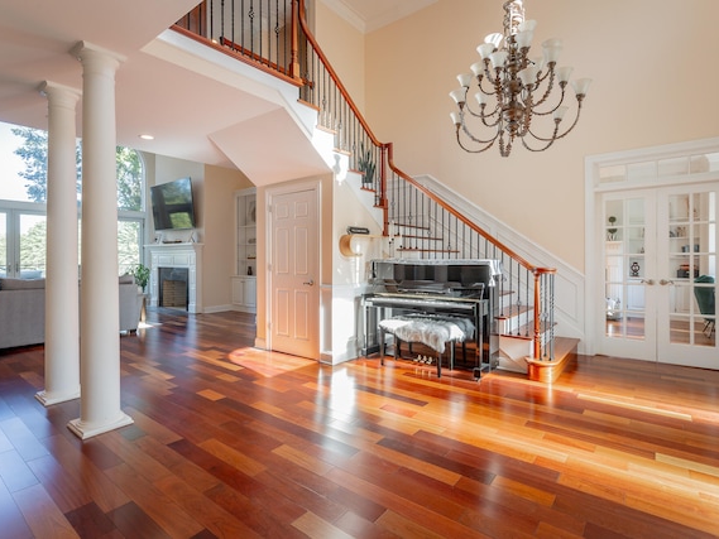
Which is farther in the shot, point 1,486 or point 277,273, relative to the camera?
point 277,273

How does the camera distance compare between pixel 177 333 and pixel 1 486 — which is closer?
pixel 1 486

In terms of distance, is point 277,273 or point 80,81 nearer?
point 80,81

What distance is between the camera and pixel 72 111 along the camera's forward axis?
3316 millimetres

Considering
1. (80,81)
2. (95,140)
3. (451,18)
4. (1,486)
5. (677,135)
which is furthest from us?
(451,18)

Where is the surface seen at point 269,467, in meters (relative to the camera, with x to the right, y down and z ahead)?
(-0.52, 1.15, 2.29)

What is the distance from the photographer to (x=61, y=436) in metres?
2.69

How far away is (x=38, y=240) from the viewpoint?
8.53m

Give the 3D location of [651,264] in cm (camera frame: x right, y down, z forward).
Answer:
(343, -6, 467)

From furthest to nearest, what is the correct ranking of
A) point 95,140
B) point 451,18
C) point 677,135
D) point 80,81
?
point 451,18, point 677,135, point 80,81, point 95,140

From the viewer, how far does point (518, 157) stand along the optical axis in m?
5.32

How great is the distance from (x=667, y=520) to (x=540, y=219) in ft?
12.9

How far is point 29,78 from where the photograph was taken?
3.08m

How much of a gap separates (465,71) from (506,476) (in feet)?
17.7

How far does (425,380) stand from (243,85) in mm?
3212

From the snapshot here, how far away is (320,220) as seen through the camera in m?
4.59

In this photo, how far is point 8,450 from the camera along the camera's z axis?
248 centimetres

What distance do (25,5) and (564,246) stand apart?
540 cm

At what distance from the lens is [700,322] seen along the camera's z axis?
4414mm

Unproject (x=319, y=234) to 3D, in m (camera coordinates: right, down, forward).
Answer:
(-0.47, -0.41, 4.61)

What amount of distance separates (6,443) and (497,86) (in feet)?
14.2

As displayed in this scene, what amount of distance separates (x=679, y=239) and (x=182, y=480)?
5395 mm

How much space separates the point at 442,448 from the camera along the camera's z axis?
2.52 meters
